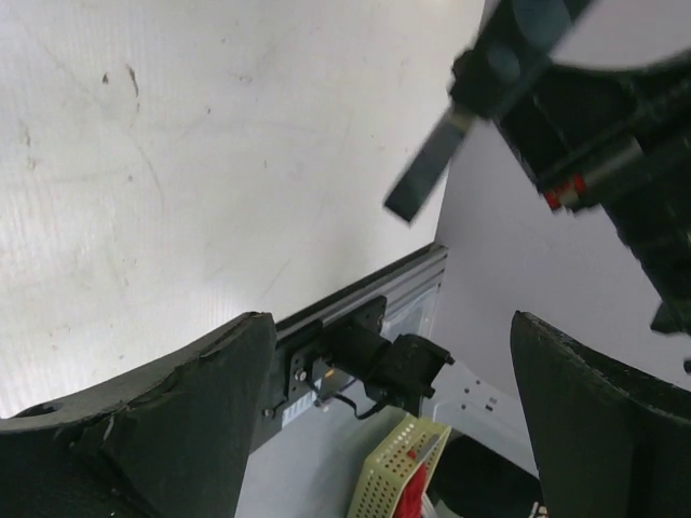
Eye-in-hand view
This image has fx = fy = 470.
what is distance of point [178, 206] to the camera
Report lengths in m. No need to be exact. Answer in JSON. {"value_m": 0.35}
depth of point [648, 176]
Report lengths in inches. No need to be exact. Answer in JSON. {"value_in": 8}
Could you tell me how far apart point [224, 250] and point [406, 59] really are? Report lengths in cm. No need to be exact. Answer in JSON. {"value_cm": 29}
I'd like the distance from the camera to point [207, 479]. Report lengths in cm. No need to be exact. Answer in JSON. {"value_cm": 10}
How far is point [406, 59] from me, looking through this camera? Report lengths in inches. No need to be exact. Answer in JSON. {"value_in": 20}
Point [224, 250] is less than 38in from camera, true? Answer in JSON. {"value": true}
